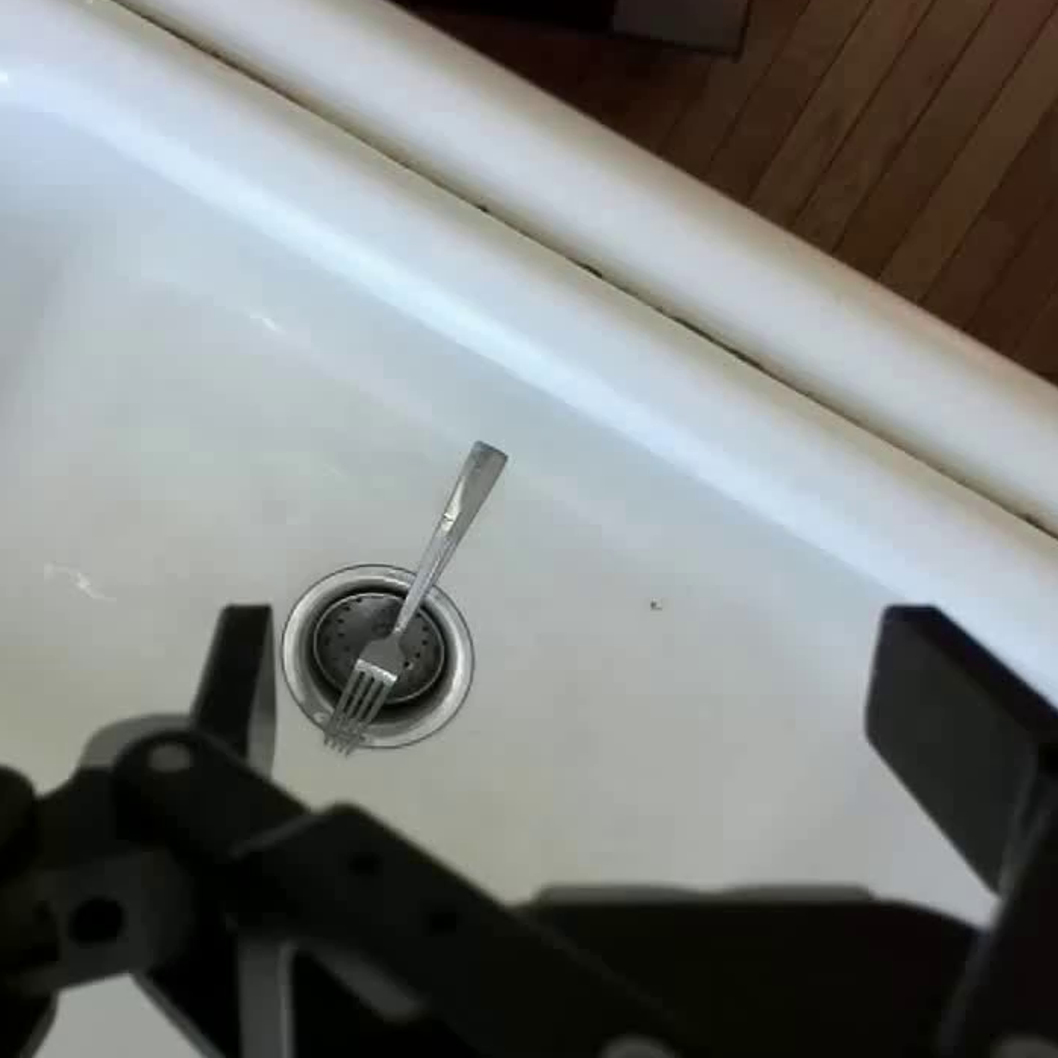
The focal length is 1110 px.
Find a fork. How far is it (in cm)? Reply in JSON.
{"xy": [382, 661], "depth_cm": 65.2}
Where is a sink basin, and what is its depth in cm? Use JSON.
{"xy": [120, 347], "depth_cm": 61.9}
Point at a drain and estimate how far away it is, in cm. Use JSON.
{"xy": [349, 605], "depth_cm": 64.7}
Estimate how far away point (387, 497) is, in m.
0.625
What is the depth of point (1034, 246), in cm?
135.2
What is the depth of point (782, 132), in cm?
135.6
